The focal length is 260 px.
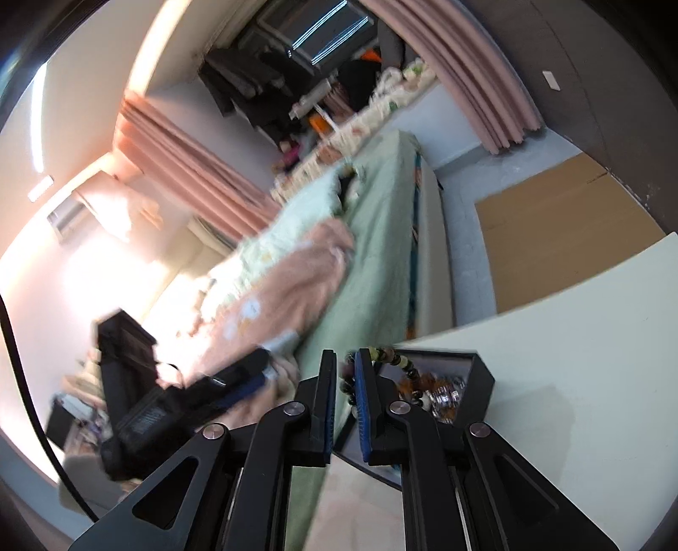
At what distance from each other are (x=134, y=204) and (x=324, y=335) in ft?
8.513

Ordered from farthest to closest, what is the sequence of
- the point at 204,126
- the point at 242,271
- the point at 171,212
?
1. the point at 171,212
2. the point at 204,126
3. the point at 242,271

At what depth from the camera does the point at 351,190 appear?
2.847 feet

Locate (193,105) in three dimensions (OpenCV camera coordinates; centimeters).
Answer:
(-137.0, -171.8, 164.5)

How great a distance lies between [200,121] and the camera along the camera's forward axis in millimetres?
1682

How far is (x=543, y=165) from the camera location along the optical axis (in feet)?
2.825

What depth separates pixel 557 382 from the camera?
0.149 metres

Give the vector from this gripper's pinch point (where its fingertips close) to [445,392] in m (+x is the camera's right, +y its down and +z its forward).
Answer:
(0.090, 0.053, 0.078)

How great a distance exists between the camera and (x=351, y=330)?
426 mm

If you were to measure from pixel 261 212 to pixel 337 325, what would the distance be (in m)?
1.767

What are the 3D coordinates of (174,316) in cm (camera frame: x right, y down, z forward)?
(-120.8, 17.6, 159.5)

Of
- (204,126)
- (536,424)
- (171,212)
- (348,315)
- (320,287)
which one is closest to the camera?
(536,424)

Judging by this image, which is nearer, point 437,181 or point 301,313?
point 301,313

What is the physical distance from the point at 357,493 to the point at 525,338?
0.747ft

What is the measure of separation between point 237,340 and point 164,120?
213.7 cm

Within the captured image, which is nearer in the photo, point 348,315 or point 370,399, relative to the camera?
point 370,399

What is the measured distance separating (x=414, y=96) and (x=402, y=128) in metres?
0.225

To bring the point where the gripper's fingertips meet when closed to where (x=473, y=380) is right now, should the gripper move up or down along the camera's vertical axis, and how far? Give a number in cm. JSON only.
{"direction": "down", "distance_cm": 2.7}

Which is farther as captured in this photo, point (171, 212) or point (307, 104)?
point (171, 212)

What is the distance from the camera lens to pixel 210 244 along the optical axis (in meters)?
2.278

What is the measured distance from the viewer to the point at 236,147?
1.934m

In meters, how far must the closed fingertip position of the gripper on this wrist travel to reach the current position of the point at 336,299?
0.397

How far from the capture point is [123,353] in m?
0.142

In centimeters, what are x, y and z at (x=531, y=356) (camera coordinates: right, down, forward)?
(16.8, 5.8, 18.3)

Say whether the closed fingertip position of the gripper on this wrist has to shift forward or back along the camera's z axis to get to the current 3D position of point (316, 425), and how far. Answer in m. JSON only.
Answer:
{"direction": "back", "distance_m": 0.058}

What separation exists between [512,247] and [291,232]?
31.68 inches

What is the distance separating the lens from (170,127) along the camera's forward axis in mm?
1455
